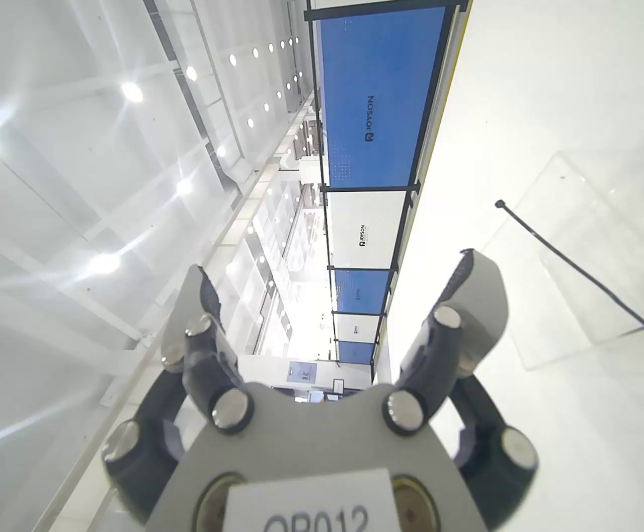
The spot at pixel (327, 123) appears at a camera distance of 2068 millimeters.
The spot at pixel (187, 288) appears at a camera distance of 102 millimeters.
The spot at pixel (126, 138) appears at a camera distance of 2759 millimeters.
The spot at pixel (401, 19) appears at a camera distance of 1514 millimeters.
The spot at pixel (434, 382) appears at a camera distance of 65 millimeters.
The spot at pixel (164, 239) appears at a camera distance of 3388 millimeters.
